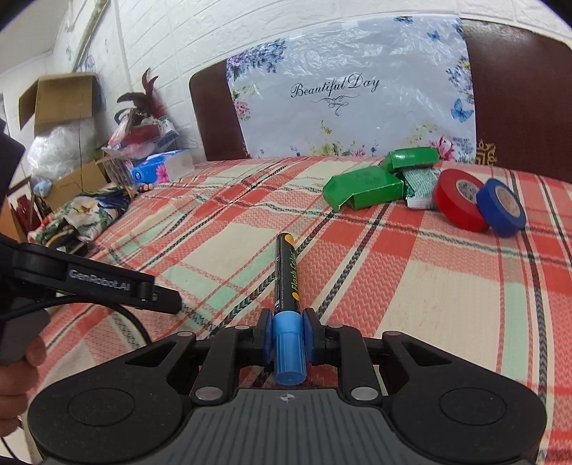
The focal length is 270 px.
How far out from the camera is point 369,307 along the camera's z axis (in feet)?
0.522

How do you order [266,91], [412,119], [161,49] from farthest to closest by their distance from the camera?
[161,49] > [266,91] > [412,119]

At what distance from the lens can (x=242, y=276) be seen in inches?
8.34

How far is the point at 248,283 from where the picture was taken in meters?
0.203

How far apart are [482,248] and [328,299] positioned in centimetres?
13.9

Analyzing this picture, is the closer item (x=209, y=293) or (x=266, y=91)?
(x=209, y=293)

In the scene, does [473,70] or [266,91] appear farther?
[266,91]

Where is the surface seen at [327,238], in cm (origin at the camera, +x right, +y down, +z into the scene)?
(3.4, -1.1, 23.1)

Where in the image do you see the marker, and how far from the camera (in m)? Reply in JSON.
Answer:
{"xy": [285, 275], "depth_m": 0.171}

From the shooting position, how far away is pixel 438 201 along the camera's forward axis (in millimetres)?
214

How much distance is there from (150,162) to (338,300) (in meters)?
0.557

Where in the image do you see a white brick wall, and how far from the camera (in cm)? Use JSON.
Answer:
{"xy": [171, 43], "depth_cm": 51.8}

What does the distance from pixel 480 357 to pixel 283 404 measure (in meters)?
0.122

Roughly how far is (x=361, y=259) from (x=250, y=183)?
0.775 ft

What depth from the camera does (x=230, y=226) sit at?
11.47 inches

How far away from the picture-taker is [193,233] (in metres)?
0.302

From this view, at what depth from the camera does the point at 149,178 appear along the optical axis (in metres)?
0.544

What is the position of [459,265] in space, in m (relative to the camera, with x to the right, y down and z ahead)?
(0.128, 0.010, 0.169)

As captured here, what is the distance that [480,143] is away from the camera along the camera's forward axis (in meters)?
0.302
